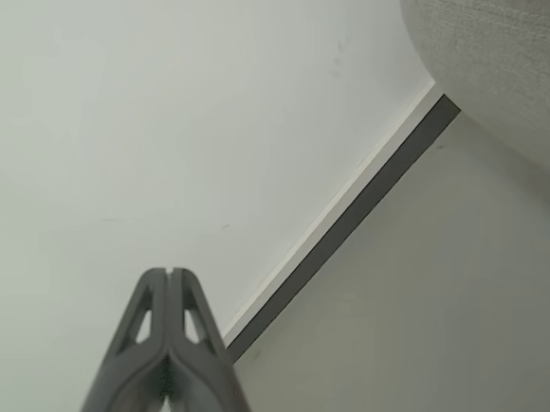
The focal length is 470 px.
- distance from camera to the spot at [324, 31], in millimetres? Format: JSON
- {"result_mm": 640}
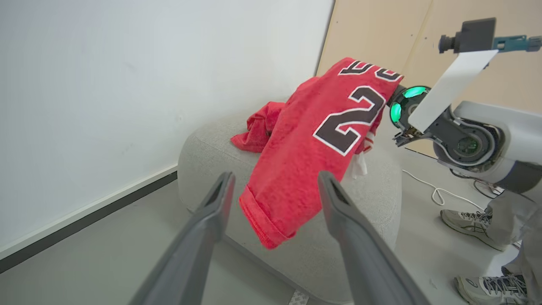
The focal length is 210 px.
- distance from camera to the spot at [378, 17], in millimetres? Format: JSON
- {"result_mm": 1242}
